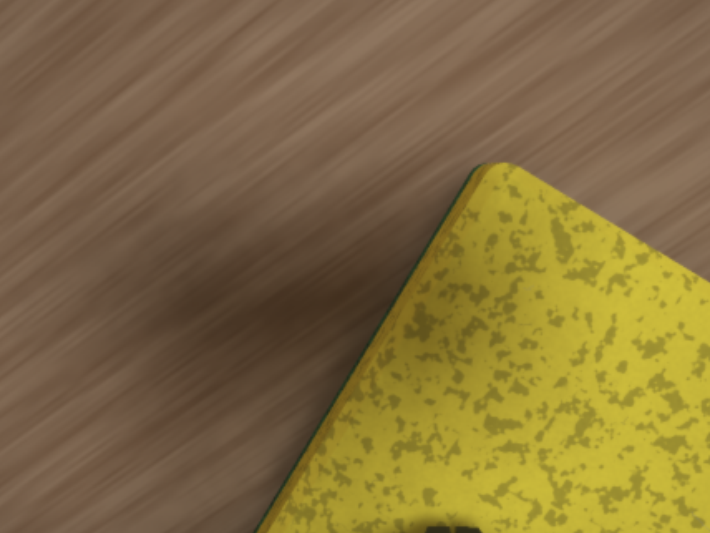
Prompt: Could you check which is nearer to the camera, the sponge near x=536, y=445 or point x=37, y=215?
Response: Pretty sure it's the sponge near x=536, y=445.

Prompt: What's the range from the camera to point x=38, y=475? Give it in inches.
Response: Close to 5.1 in.

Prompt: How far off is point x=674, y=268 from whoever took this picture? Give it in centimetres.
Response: Maybe 8.9 cm.

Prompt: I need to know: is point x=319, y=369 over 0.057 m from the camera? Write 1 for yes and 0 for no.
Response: 1

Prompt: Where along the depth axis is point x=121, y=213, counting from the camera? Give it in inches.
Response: 4.7 in, roughly.

